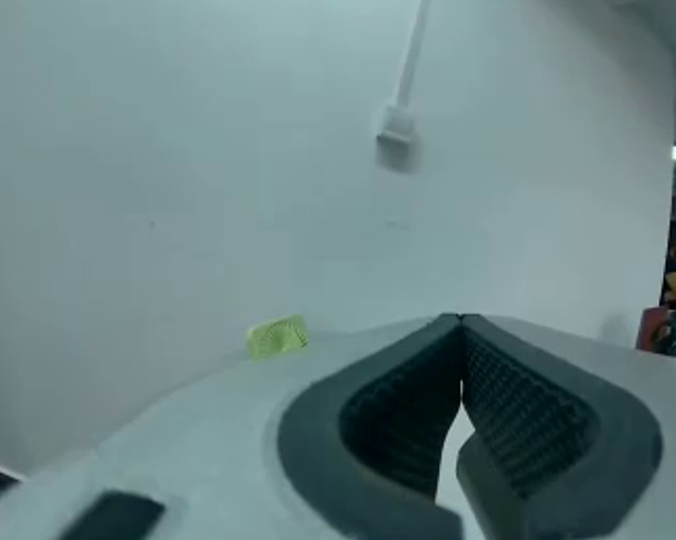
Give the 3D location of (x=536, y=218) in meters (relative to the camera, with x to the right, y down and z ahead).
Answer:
(0.697, -0.150, 0.973)

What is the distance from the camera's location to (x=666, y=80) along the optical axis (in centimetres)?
102.4

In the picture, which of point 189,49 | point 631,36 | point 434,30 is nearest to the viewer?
point 189,49

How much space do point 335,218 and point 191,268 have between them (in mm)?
363

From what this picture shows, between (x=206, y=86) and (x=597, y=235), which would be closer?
(x=206, y=86)

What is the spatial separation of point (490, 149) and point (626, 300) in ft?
4.116

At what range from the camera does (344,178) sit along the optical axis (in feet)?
2.625

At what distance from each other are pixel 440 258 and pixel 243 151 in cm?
60.6

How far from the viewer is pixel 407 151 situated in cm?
81.2

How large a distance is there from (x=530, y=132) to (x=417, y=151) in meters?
0.470

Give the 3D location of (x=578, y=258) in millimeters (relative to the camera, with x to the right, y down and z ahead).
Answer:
(976, 15, 1084)

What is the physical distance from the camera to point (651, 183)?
3.764ft

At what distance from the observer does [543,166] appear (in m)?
0.928

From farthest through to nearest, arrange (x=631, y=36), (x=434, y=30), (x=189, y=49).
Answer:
(x=631, y=36), (x=434, y=30), (x=189, y=49)

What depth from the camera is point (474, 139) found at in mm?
842

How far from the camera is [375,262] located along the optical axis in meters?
0.876

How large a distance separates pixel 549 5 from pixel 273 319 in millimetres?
1495

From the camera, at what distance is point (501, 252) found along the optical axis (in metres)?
0.967

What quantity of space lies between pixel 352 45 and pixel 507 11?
625 mm

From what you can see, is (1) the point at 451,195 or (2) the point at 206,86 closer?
(2) the point at 206,86

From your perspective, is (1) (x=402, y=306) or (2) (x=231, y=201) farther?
(1) (x=402, y=306)

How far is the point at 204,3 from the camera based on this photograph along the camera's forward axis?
0.611 metres

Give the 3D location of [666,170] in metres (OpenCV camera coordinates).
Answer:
(1.974, -0.467, 1.179)
